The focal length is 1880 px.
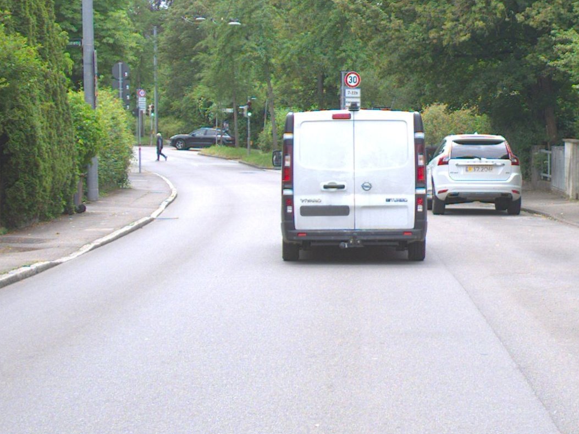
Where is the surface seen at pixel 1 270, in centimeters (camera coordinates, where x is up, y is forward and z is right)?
(-64, 2299, -348)

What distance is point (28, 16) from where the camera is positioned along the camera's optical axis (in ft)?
101

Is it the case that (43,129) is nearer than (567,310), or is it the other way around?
(567,310)

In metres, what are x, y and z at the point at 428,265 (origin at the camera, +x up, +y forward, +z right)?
(-0.60, 23.49, 1.74)

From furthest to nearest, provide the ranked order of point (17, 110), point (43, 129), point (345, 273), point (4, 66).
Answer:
point (43, 129), point (17, 110), point (4, 66), point (345, 273)

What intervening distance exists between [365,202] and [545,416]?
12.4 meters

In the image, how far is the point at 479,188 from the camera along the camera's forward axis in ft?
126

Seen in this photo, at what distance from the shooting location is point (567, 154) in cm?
5084

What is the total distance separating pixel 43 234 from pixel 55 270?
7.94 meters

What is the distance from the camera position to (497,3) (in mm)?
47933

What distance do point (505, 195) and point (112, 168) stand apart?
41.6 ft

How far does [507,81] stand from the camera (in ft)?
167

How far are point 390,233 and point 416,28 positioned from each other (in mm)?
27435

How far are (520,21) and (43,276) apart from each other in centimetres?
3037

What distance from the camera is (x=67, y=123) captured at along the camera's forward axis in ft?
120

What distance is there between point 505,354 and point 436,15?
37029 mm

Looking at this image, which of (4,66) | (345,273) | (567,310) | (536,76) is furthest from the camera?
(536,76)

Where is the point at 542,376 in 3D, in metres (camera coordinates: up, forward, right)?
(-1.05, 12.53, 1.69)

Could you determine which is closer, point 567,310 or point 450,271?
point 567,310

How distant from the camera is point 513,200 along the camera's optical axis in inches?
1542

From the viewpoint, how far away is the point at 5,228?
29096 mm

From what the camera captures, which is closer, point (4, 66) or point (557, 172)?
point (4, 66)

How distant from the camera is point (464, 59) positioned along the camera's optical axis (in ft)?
170
